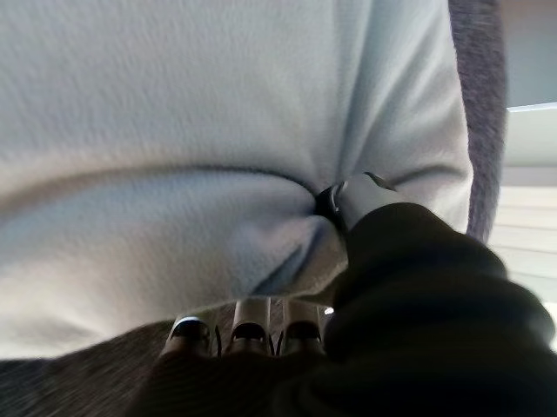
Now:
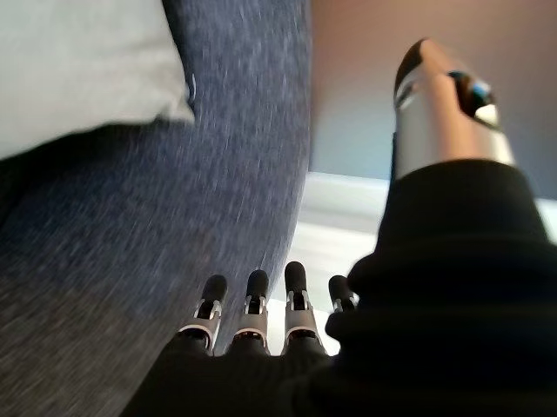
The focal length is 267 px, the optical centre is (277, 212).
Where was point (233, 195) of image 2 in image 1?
hidden
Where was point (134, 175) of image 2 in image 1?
hidden
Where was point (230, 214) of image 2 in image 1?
hidden
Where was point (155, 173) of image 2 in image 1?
hidden
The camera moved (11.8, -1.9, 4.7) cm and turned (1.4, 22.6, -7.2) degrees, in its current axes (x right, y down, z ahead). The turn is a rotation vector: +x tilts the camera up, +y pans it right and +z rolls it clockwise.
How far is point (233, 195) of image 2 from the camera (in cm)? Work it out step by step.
Same point in image 1: hidden, so can't triangulate
Depth by eye ≈ 40.2 cm
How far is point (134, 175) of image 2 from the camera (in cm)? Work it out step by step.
Same point in image 1: hidden, so can't triangulate
Depth by eye ≈ 38.9 cm
